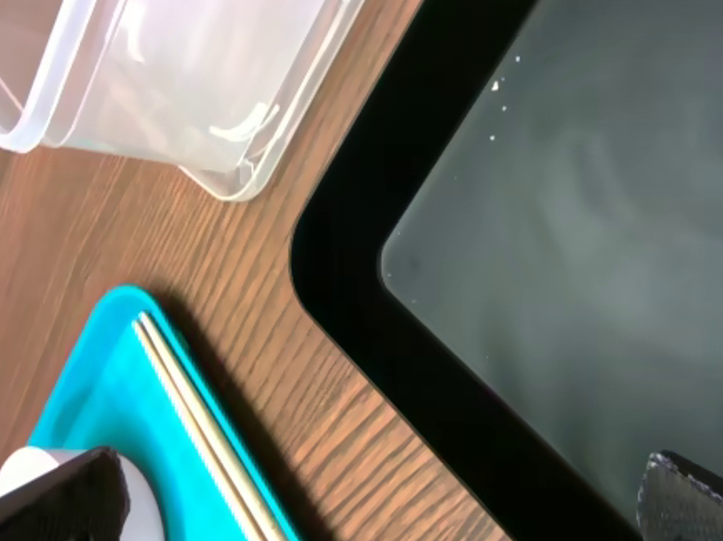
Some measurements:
Question: how far ahead along the gripper direction is the teal tray at pixel 109,408
No need to be exact.
Answer: roughly 0.19 m

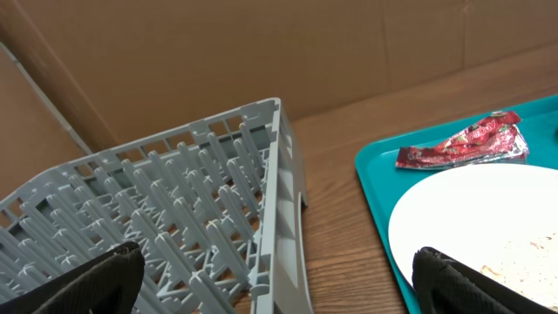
Question: how far ahead along the gripper direction is the teal tray at pixel 386,181
No need to be exact.
Answer: roughly 0.24 m

